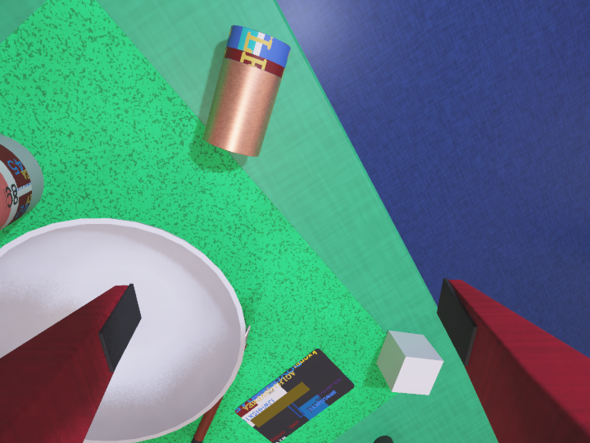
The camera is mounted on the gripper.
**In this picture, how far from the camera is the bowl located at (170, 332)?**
Approx. 26.6 cm.

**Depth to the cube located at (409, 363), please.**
Approx. 27.5 cm.

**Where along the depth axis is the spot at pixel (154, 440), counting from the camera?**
Approx. 30.1 cm.

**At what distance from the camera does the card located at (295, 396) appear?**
Approx. 30.8 cm.

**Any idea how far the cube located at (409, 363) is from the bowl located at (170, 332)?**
Approx. 17.2 cm.

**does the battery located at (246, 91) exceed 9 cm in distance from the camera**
Yes.

